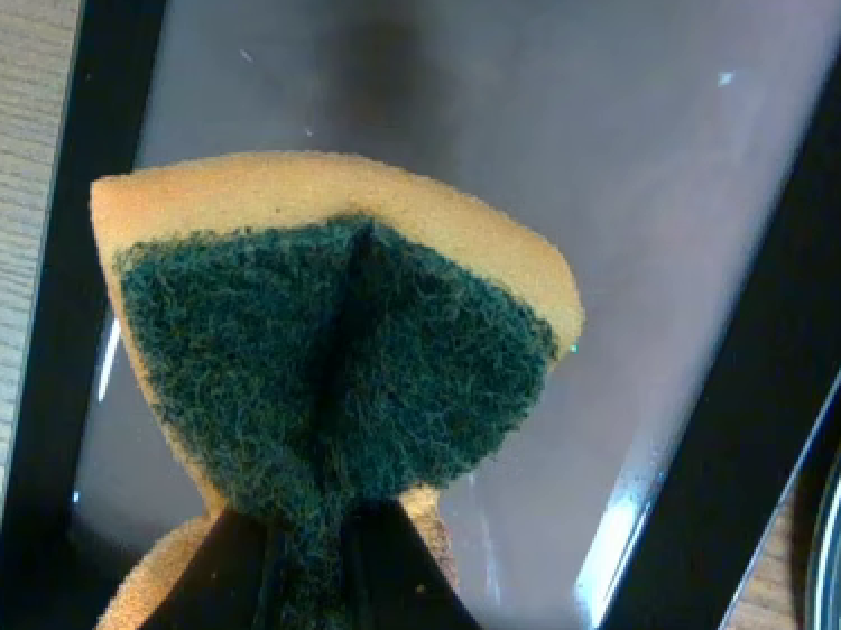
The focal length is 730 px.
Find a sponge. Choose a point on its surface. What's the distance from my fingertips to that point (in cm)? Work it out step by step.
Where the fingertips would meet: pixel (308, 496), depth ~ 9.5 cm
Sponge: pixel (350, 315), depth ~ 8.2 cm
Ahead = object depth - fingertip depth = 8.2 - 9.5 = -1.3 cm
Right of the fingertips ~ 0.5 cm
Down from the fingertips ~ -2.5 cm
Total distance = sqrt(ahead**2 + right**2 + down**2) = sqrt((-1.3)**2 + 0.5**2 + (-2.5)**2) = 2.9 cm
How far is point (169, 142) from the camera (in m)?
0.200
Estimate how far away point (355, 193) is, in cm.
8.3
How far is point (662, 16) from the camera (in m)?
0.186
